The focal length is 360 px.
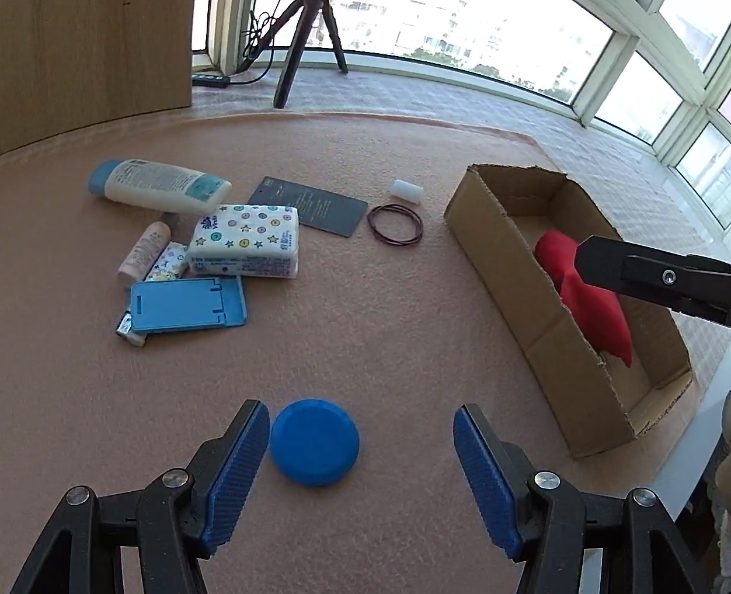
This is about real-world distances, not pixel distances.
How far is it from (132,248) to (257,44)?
36.0cm

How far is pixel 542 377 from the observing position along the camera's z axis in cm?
24.9

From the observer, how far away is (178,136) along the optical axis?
1.067 feet

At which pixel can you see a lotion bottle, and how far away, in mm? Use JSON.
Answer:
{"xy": [159, 187], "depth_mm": 226}

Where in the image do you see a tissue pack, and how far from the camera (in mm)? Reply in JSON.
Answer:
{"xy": [246, 246], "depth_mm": 224}

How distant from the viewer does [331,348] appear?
23.2cm

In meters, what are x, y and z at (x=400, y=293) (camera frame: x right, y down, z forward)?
(0.027, -0.003, 0.272)

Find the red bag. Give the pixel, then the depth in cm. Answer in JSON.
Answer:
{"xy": [594, 298], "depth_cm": 25.0}

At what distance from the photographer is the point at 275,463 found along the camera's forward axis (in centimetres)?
17.5

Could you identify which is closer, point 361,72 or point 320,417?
point 320,417

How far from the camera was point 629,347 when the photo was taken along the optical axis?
0.811ft

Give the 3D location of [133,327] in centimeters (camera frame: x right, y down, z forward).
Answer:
(-14.3, 1.7, 18.8)

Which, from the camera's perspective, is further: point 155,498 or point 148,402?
point 148,402

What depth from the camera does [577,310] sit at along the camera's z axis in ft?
0.812

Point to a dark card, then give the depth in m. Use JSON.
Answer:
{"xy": [316, 204], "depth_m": 0.304}

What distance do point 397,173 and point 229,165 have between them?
0.172 meters

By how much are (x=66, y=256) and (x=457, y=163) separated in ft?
1.387

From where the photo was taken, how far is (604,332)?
9.85 inches

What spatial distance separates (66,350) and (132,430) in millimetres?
78

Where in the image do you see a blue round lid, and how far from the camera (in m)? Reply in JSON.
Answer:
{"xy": [314, 442], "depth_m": 0.182}

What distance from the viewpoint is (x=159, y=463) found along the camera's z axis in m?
0.162

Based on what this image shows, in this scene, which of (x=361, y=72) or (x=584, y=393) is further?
(x=361, y=72)

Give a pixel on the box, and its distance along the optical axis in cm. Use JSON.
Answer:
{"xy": [529, 292], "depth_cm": 24.7}
